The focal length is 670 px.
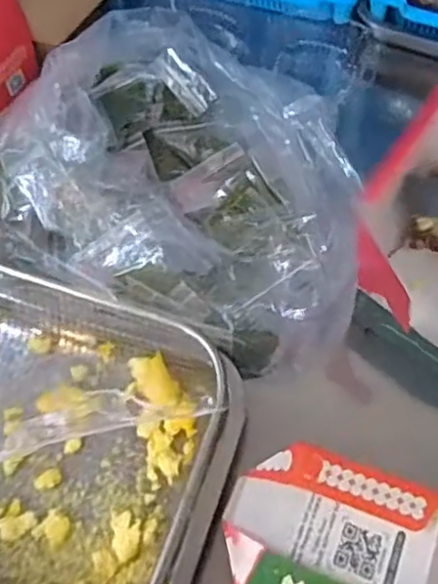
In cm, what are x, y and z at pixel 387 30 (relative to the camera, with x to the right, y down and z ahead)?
(17.8, -27.7, 66.8)

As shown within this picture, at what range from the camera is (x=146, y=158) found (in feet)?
1.854

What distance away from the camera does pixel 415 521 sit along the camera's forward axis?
456 millimetres

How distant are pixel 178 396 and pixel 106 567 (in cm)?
11.8

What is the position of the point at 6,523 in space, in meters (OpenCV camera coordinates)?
(-0.143, 0.154, 0.513)

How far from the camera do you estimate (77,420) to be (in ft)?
1.581

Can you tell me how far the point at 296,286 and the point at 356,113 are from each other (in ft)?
1.171

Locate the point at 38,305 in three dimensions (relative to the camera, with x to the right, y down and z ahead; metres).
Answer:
(-0.141, 0.007, 0.560)

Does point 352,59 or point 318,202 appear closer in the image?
point 318,202

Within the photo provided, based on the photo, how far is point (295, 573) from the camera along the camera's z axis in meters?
0.464

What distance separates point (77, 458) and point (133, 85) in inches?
13.86

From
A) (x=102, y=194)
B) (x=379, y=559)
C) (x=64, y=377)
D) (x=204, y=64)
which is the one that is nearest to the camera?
(x=379, y=559)

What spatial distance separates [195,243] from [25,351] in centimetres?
15.8

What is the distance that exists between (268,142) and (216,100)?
81 mm

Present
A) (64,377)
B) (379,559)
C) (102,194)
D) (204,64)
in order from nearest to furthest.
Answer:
1. (379,559)
2. (102,194)
3. (64,377)
4. (204,64)

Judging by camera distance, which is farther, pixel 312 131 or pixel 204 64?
pixel 204 64

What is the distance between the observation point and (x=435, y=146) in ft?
1.769

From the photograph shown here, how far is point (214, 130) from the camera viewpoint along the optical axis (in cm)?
62.6

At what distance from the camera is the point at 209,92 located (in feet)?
2.072

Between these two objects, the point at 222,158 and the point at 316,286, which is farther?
the point at 222,158

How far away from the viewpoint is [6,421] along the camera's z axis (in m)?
0.552

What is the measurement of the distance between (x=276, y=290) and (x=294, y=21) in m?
0.345

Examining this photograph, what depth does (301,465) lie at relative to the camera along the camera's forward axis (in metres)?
0.488
